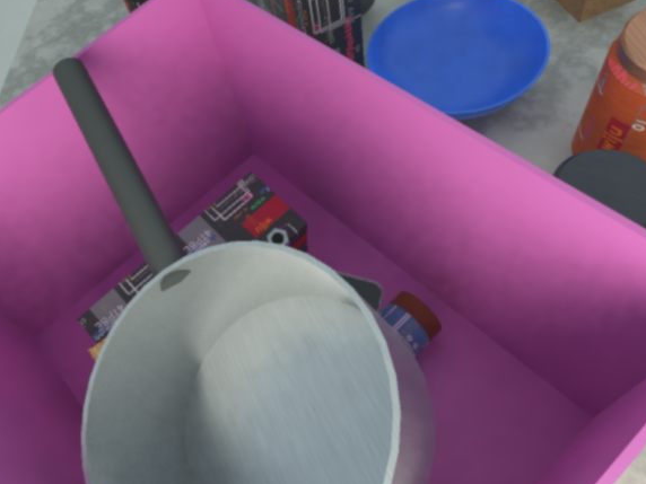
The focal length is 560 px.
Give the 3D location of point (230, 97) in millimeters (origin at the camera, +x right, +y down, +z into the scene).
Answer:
(-88, -137, 525)

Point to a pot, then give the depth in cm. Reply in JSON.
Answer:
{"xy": [242, 375], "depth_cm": 36.3}

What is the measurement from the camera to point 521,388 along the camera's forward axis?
17.83 inches

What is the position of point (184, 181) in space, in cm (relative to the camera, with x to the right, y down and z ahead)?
(-13.8, -6.1, 54.6)

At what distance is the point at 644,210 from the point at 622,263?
12.9cm

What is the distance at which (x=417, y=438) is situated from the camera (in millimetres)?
266

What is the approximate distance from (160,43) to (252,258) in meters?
0.227

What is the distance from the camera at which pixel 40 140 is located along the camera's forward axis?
40.1 centimetres

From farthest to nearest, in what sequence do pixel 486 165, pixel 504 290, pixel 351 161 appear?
1. pixel 351 161
2. pixel 504 290
3. pixel 486 165

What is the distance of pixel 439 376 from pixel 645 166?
0.211 meters

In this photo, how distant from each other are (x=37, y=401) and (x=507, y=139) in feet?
1.584

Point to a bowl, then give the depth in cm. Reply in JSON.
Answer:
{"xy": [461, 51], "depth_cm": 63.6}

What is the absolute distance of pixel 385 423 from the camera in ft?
1.059

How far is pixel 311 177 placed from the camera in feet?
1.717

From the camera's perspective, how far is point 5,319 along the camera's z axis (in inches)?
18.71

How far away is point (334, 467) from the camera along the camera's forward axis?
32.4 cm

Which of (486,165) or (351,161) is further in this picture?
(351,161)

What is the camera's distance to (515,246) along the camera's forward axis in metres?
0.351
